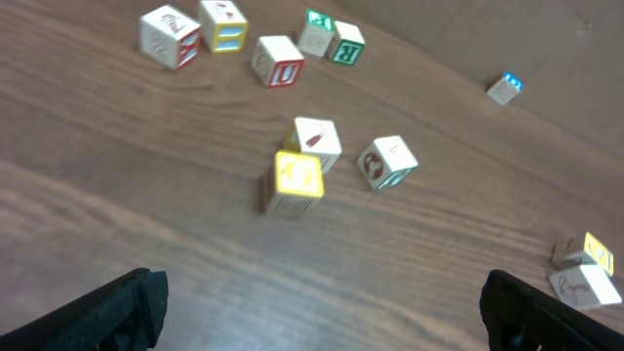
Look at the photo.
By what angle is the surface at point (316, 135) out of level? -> about 0°
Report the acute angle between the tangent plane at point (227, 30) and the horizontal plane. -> about 88°
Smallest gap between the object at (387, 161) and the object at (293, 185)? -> about 5.8 cm
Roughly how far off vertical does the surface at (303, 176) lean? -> about 89°
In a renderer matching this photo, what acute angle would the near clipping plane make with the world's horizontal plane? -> about 42°
